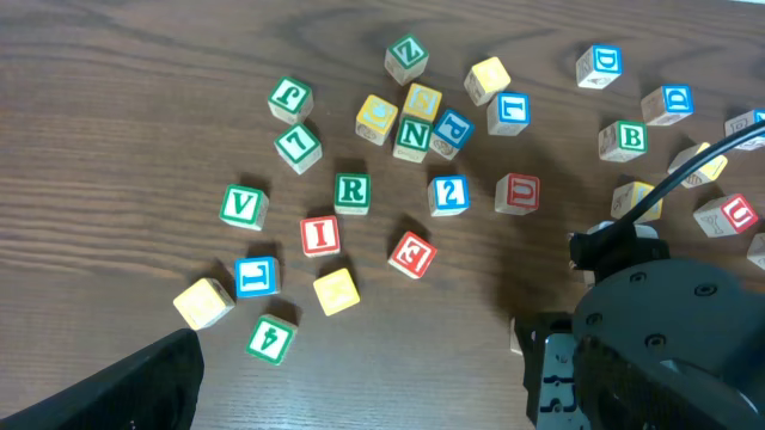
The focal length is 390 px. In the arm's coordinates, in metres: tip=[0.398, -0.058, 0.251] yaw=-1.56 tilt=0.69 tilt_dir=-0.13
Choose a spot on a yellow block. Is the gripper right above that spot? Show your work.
Yellow block: pixel (336, 288)
Where the gripper would land: (349, 317)
Error right in the picture ≈ -0.013 m
Error up in the picture ≈ 0.024 m
Picture right, in the arm's axes = (cos(yaw), sin(yaw)) = (cos(-1.56), sin(-1.56)) = (0.011, -1.000)
Picture up, in the arm's axes = (-sin(yaw), cos(yaw)) = (1.000, 0.011)
Move = error right × picture right + error up × picture up = -0.013 × (0.011, -1.000) + 0.024 × (1.000, 0.011) = (0.024, 0.013) m
Target = tip + move = (0.398, -0.058) + (0.024, 0.013) = (0.422, -0.045) m
Distance to move = √(0.024² + 0.013²) = 0.027 m
Lined up (within 0.02 m)? 0.027 ≥ 0.02, so no
